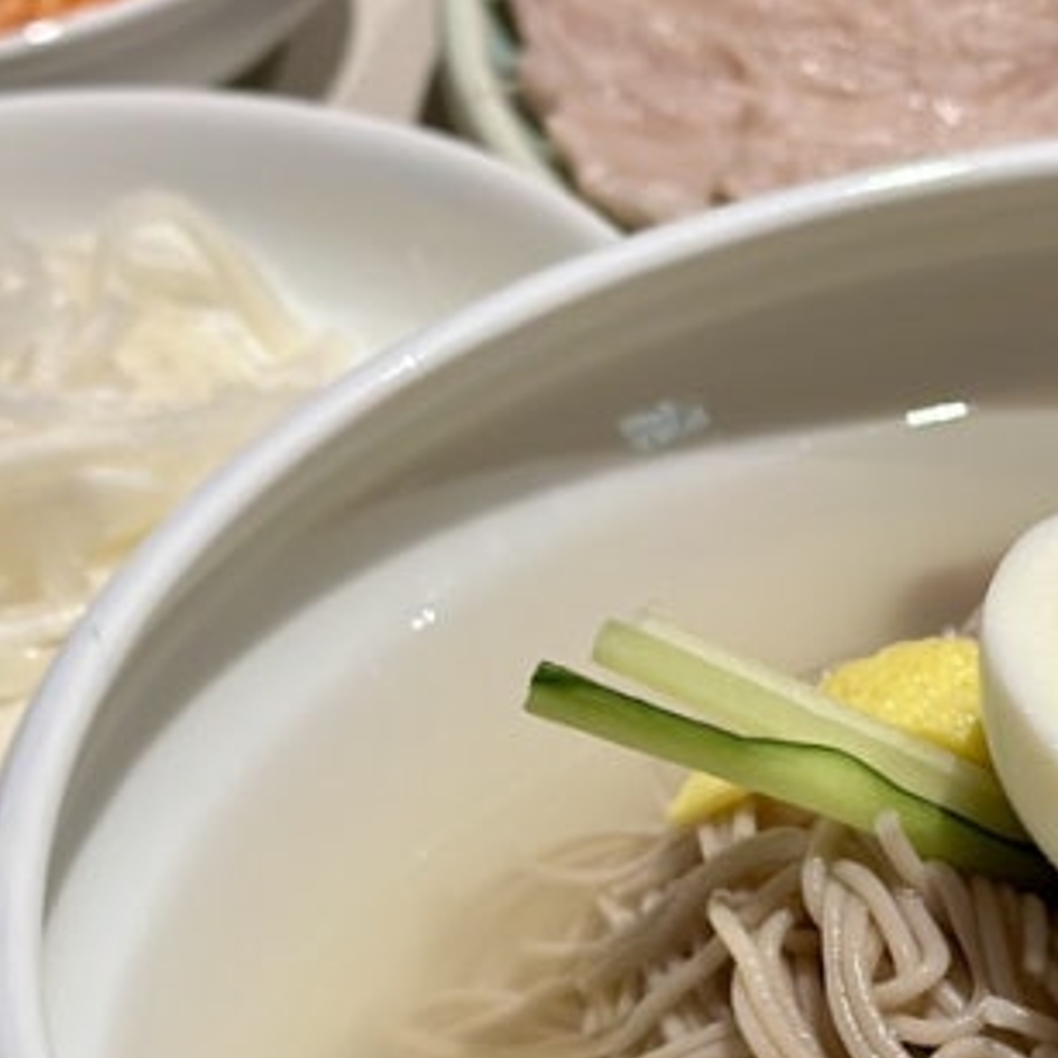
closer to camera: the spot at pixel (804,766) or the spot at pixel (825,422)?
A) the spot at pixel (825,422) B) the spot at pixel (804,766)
B)

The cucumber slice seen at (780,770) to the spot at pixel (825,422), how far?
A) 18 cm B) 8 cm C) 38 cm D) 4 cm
B)

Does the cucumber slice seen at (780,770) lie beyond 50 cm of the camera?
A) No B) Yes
A)

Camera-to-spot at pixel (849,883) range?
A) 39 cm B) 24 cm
A)

